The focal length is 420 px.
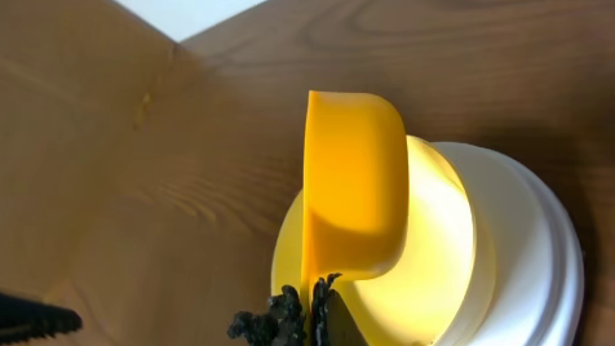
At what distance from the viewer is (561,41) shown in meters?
0.265

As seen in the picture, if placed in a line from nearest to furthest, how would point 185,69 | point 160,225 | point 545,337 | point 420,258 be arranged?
point 545,337, point 420,258, point 160,225, point 185,69

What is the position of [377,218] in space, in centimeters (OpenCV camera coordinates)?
(1.7, 1.1, 10.3)

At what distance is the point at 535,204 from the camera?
19.7 cm

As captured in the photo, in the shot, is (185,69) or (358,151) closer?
(358,151)

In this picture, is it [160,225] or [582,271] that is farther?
[160,225]

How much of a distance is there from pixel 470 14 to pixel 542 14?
0.188 ft

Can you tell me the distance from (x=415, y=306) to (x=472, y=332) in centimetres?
3.3

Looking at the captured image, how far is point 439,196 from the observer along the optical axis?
21.5cm

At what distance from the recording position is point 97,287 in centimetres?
65.3

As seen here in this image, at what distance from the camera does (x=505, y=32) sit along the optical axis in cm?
29.9

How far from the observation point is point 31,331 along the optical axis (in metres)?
0.205

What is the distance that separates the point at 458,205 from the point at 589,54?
13.3 centimetres

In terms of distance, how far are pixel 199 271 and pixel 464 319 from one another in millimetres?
345

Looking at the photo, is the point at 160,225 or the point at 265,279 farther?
the point at 160,225

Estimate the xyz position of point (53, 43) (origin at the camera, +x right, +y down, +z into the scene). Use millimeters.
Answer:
(-493, -252, 795)

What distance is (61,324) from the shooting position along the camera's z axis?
0.203 m

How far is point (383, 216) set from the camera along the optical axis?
103 millimetres

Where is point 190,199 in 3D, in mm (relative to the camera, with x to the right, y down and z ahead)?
(-154, 35, 549)

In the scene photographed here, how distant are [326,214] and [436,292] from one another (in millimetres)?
130

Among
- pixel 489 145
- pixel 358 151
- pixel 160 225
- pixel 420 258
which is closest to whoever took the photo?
pixel 358 151

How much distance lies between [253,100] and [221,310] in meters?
0.266

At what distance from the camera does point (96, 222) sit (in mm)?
807
